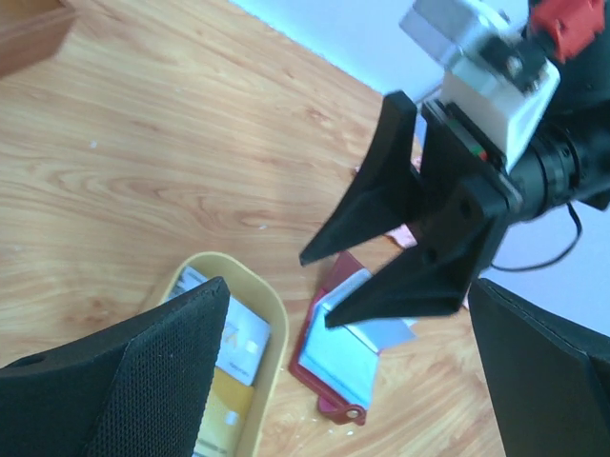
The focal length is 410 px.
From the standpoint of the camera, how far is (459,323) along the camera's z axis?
652mm

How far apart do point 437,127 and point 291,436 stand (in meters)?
0.28

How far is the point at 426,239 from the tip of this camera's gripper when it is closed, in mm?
69

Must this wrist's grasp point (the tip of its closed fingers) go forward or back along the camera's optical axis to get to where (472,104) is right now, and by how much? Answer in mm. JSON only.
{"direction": "forward", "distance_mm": 34}

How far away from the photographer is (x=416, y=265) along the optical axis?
0.21 m

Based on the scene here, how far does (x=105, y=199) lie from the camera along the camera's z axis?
1.069 feet

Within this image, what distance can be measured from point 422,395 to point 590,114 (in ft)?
1.28

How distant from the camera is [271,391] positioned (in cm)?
29.7

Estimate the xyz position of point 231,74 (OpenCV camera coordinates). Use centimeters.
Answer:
(-8.8, -18.6, 51.1)

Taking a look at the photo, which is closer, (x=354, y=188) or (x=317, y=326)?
(x=354, y=188)

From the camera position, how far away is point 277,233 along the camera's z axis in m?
0.44

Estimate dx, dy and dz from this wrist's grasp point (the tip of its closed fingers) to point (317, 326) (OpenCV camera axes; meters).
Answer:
(-0.003, 0.076, 0.257)

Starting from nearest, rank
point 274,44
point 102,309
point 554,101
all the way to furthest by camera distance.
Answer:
point 554,101 → point 102,309 → point 274,44

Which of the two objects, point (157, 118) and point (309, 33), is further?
point (309, 33)

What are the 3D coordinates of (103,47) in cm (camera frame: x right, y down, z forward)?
(-18.0, -16.4, 39.3)

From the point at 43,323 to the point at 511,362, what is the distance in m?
0.27

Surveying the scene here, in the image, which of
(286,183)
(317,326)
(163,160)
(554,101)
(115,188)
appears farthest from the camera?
(286,183)

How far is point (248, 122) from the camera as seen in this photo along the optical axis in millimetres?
494

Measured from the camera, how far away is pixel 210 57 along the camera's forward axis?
19.60 inches

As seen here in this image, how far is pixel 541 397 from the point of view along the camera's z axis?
0.283 ft

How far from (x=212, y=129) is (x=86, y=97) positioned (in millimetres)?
120

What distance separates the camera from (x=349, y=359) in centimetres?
41.3

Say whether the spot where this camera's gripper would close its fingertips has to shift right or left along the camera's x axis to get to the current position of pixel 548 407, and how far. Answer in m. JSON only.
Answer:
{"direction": "right", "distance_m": 0.037}

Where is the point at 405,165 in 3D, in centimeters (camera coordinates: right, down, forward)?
(5.7, -3.6, 22.9)

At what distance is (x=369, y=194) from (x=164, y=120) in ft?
0.82

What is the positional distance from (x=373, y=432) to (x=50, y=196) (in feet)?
1.14

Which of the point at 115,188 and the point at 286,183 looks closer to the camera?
the point at 115,188
